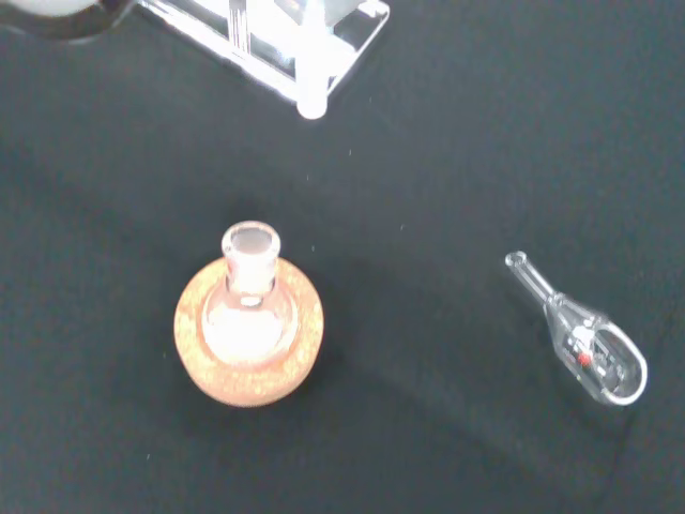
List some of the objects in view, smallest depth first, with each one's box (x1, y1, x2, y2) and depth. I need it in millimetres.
round glass flask: [201, 222, 298, 368], 328 mm
cork ring stand: [174, 258, 323, 407], 336 mm
clear glass funnel: [505, 252, 648, 406], 374 mm

